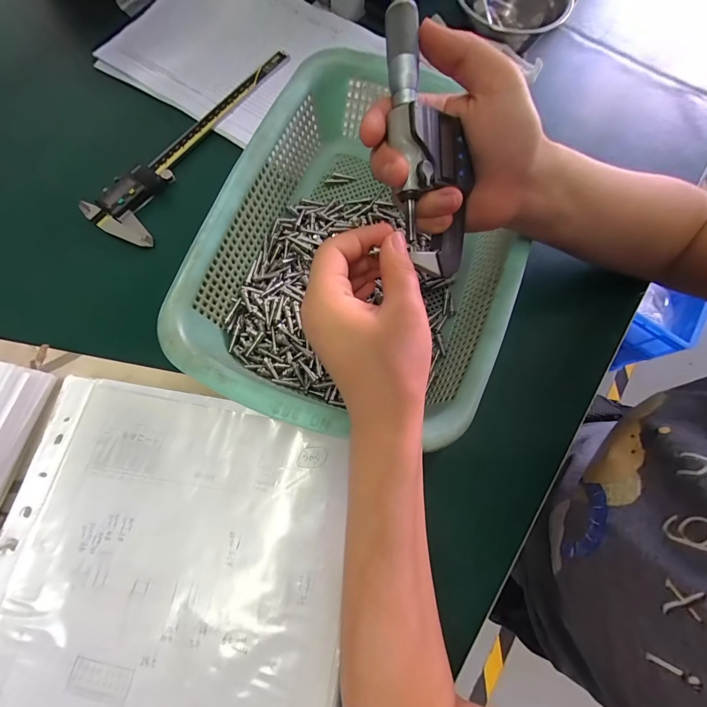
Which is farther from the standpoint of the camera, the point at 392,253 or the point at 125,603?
the point at 125,603

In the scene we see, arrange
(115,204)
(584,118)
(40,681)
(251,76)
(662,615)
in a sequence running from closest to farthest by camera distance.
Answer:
1. (662,615)
2. (40,681)
3. (115,204)
4. (251,76)
5. (584,118)

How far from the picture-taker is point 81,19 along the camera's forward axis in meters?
0.460

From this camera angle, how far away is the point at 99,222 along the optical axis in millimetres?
319

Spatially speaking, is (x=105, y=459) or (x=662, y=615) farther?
(x=105, y=459)

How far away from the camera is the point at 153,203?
338 millimetres

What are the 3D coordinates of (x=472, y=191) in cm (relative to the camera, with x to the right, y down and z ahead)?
(7.6, -10.3, 21.7)

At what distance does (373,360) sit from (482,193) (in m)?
0.133

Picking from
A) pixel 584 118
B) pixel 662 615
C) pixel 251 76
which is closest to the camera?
pixel 662 615

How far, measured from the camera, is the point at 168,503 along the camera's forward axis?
0.244 meters

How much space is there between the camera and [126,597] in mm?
228

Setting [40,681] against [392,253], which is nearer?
[392,253]

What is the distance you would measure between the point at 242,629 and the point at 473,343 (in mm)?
250

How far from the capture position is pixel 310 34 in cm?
40.4

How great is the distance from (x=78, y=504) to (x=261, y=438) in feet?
0.433

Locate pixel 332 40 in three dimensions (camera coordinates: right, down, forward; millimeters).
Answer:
(-24, -366, 399)

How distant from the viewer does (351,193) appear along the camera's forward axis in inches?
13.33

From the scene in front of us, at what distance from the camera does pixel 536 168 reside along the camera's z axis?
7.83 inches

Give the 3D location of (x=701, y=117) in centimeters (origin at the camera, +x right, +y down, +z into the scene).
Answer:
(41.8, -28.3, 40.9)

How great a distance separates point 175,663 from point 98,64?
553mm

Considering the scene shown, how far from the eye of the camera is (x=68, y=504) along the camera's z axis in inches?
9.35

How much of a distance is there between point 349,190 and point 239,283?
0.146m

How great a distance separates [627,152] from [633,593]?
546 mm
